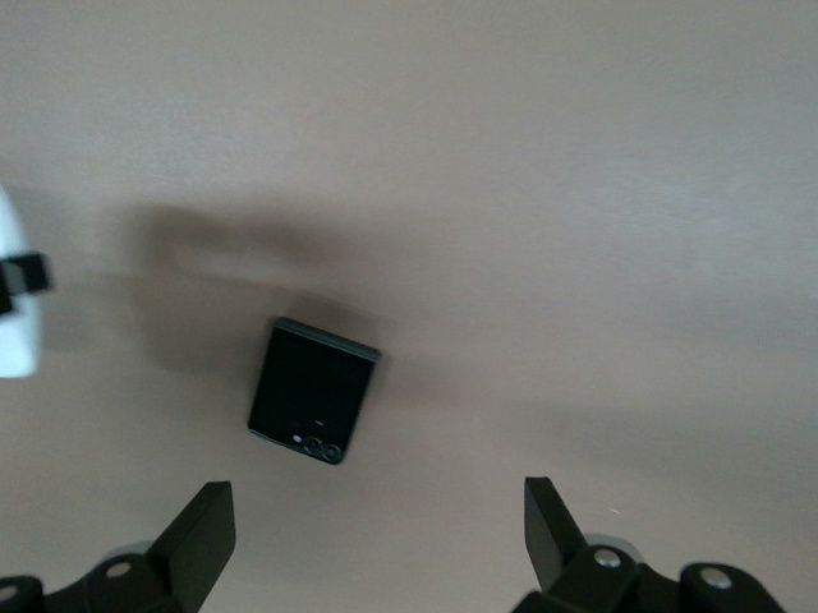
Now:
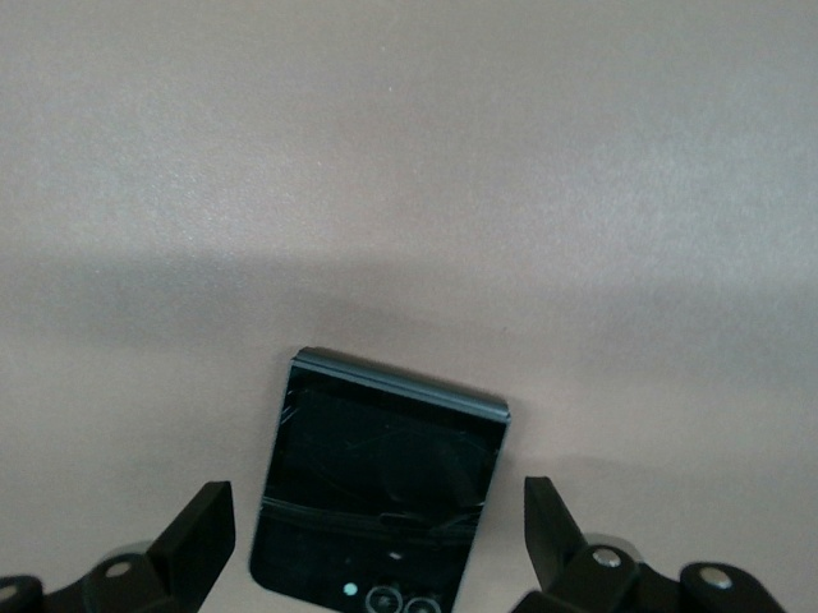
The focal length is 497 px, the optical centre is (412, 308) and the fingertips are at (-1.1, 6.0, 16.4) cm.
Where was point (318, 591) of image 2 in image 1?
[281, 437]
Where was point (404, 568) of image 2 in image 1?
[323, 429]
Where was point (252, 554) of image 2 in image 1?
[249, 418]
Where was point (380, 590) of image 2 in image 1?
[311, 439]
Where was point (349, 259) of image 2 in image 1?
[316, 278]
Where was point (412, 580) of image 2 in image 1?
[327, 435]
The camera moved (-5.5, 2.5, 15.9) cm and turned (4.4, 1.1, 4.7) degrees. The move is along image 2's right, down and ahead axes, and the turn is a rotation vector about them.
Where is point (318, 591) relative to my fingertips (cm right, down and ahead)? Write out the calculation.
Match in image 1: (281, 437)
Lens distortion: small
Without the rotation = (281, 437) rotated by (-4.4, -1.1, -4.7) degrees = (280, 491)
Parallax in y = 491 - 591 = -100 px
Pixels from centre = 491 - 308 = 183 px
Depth = (focal length × move down - pixels from centre × move ahead) / parallax = (497 × 2.5 - 183 × 15.9) / (-100) = (1242.5 - 2909.7) / (-100) = -1667.2 / (-100) = 16.7 cm
Right of the camera ≈ -3.2 cm
Down from the camera ≈ 9.7 cm
From the fingertips = (right, down, depth) - fingertips = (-3.2, 9.7, 16.7) - (-1.1, 6.0, 16.4) = (-2.1, 3.7, 0.3) cm
If I closed now, would that point be between the fingertips? no
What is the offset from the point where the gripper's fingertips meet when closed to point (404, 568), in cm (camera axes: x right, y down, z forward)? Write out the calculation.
Match in image 1: (323, 429)
Lens distortion: small
Without the rotation = (323, 429) rotated by (-4.4, -1.1, -4.7) degrees = (323, 478)
Parallax in y = 478 - 568 = -90 px
Pixels from centre = 478 - 308 = 170 px
Depth = (focal length × move down - pixels from centre × move ahead) / parallax = (497 × 2.5 - 170 × 15.9) / (-90) = (1242.5 - 2703) / (-90) = -1460.5 / (-90) = 16.2 cm
Right of the camera = (x - centre x) × depth / focal length = (404 - 412) × 16.2 / 497 = -0.3 cm
Down from the camera = (y - centre y) × depth / focal length = (568 - 308) × 16.2 / 497 = 8.5 cm
From the fingertips = (right, down, depth) - fingertips = (-0.3, 8.5, 16.2) - (-1.1, 6.0, 16.4) = (0.8, 2.5, -0.2) cm
If I closed now, would that point be between the fingertips? no
